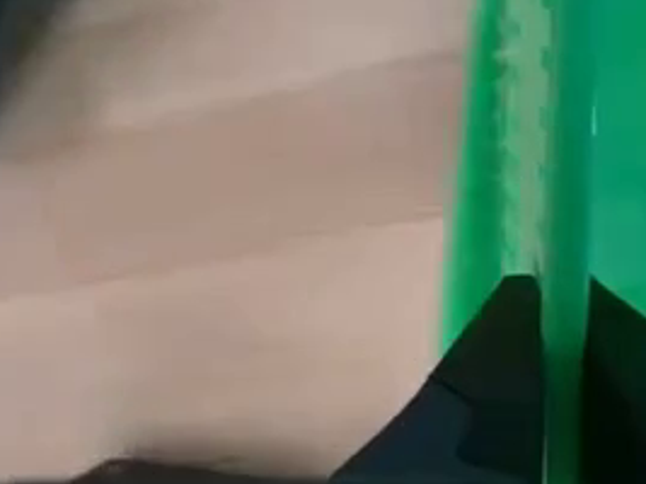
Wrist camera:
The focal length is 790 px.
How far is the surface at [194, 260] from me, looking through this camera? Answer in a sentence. The surface at [194, 260] sits about 27.2 cm away.
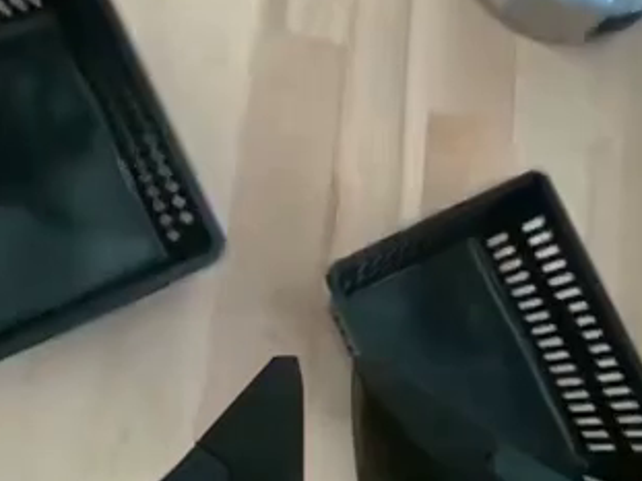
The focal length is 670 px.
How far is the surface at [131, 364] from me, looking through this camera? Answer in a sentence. The surface at [131, 364] sits about 28.4 cm away.
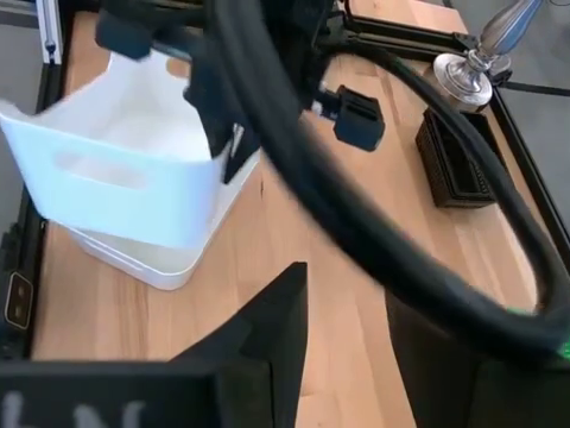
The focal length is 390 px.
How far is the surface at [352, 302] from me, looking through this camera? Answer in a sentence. The surface at [352, 302] sits about 45.0 cm away.
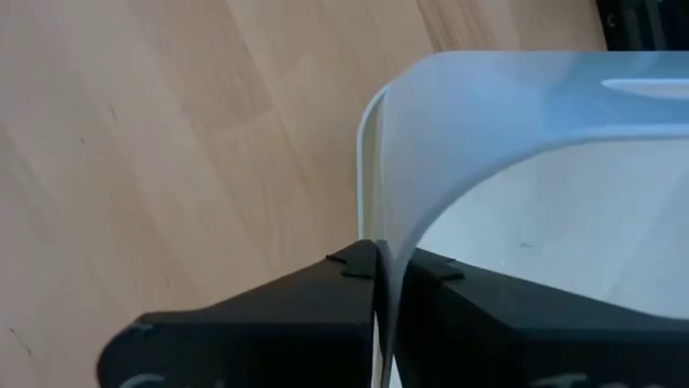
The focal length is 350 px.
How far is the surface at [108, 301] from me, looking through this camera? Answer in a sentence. The surface at [108, 301] sits about 22.0 cm away.
